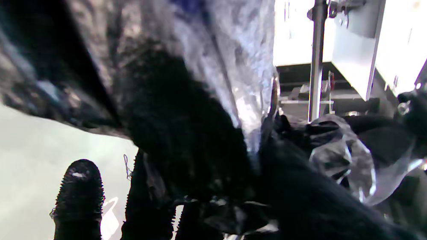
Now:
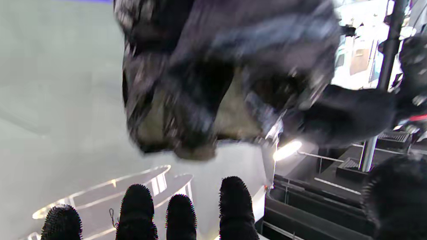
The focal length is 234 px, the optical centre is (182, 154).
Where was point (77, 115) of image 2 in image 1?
out of view
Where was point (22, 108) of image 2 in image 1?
out of view
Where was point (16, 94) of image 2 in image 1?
out of view
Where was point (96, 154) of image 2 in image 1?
[8, 226]
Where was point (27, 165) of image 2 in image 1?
out of view
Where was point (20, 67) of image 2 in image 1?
out of view
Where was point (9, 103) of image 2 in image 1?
out of view
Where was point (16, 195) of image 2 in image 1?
out of view
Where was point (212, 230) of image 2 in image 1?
out of view
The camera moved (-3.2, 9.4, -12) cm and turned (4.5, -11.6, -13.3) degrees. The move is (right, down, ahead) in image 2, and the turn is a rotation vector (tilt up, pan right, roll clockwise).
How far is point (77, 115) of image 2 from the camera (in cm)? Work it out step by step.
Match in image 1: out of view, so can't triangulate
Depth ≈ 52.8 cm
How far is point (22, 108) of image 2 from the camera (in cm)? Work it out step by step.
Match in image 1: out of view, so can't triangulate
Depth ≈ 45.1 cm
